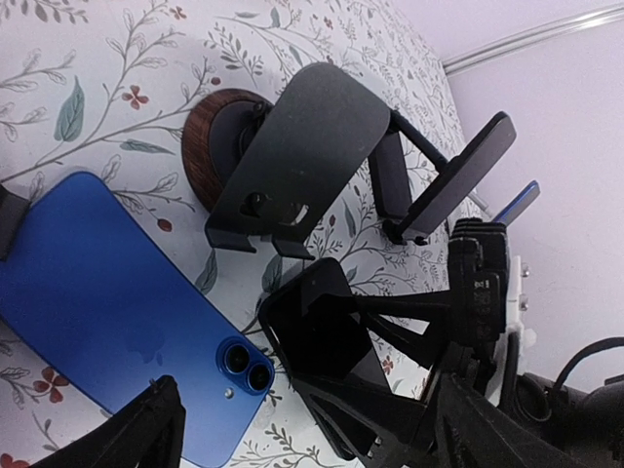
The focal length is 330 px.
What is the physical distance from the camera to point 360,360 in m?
0.23

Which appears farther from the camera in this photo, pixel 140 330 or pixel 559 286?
pixel 559 286

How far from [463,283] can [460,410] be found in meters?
0.06

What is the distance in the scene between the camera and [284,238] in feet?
0.63

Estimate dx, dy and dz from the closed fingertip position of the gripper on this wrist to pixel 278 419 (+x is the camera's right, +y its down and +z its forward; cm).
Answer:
(-1.9, 6.2, 8.2)

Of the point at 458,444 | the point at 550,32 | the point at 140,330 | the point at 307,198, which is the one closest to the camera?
the point at 458,444

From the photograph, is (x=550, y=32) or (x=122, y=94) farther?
(x=550, y=32)

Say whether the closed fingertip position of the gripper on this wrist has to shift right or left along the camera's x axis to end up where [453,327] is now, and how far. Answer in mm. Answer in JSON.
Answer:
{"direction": "right", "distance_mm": 63}

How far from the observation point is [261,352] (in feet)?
0.56

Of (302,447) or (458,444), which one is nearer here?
(458,444)

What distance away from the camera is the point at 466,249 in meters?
0.12

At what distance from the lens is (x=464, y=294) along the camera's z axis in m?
0.12

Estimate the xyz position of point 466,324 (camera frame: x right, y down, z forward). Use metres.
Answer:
(0.067, 0.040, 0.126)

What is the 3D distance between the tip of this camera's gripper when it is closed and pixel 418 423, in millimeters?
71

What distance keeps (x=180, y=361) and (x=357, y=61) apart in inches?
13.49

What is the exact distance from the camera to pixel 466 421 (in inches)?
2.85

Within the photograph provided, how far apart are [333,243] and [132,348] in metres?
0.16

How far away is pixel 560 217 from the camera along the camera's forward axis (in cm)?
56.9

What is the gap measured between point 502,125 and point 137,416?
0.952ft

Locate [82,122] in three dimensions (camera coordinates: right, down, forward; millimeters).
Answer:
(-105, -49, 124)

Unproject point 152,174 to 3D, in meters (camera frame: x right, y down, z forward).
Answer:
(-0.077, -0.027, 0.150)

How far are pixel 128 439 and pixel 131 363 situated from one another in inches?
2.64

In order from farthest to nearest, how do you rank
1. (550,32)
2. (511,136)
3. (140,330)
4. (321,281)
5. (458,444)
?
(550,32) → (511,136) → (321,281) → (140,330) → (458,444)

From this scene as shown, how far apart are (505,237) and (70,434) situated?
0.19 m

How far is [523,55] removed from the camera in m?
0.61

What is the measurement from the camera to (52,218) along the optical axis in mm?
105

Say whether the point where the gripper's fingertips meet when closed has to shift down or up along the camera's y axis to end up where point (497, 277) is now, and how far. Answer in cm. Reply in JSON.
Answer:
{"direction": "up", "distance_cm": 3.4}
